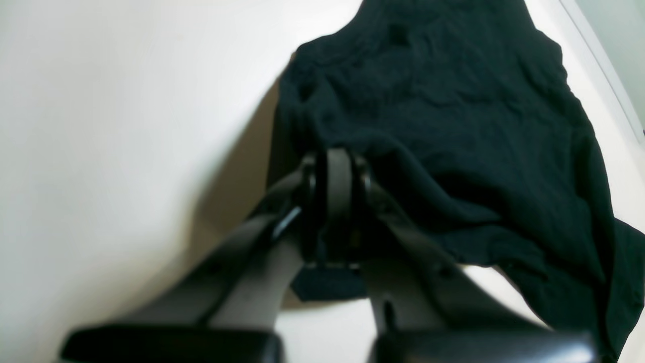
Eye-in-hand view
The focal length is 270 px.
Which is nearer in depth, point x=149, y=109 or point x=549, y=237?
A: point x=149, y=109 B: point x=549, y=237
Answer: A
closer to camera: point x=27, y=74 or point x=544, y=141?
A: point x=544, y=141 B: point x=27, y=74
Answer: B
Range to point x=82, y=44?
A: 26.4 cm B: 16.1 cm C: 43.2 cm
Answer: B
